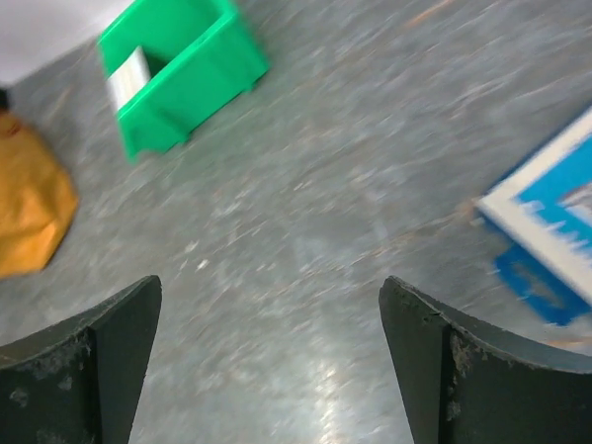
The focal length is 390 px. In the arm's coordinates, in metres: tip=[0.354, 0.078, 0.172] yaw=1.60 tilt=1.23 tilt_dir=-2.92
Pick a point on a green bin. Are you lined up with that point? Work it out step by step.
Green bin: at (204, 58)
Going straight down, the gripper lands at: (371, 318)
Gap right in the picture ≈ -0.108 m
Gap up in the picture ≈ 0.219 m
Picture right, in the arm's axes = (cos(yaw), sin(yaw)) = (cos(1.60), sin(1.60)) = (-0.029, 1.000)
Picture up, in the arm's axes = (-sin(yaw), cos(yaw)) = (-1.000, -0.029)
Move = gap right × picture right + gap up × picture up = -0.108 × (-0.029, 1.000) + 0.219 × (-1.000, -0.029) = (-0.216, -0.114) m
Target = tip + move = (0.354, 0.078) + (-0.216, -0.114) = (0.138, -0.036) m
Length of the move = √((-0.216)² + (-0.114)²) = 0.244 m
Lined up (within 0.02 m)? 0.244 ≥ 0.02, so no
